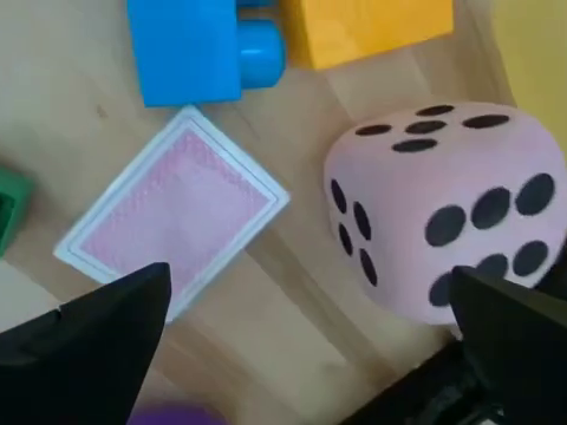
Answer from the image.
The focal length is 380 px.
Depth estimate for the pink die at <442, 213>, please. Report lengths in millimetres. 138 millimeters
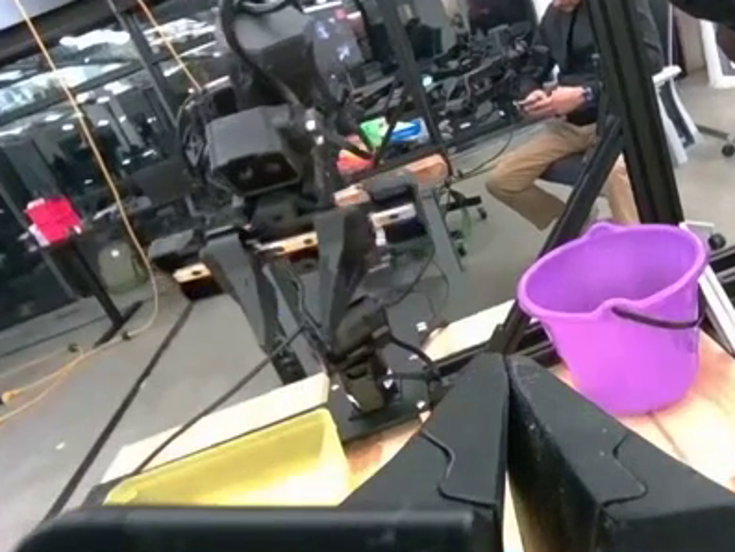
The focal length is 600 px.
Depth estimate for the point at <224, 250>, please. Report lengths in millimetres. 399 millimeters
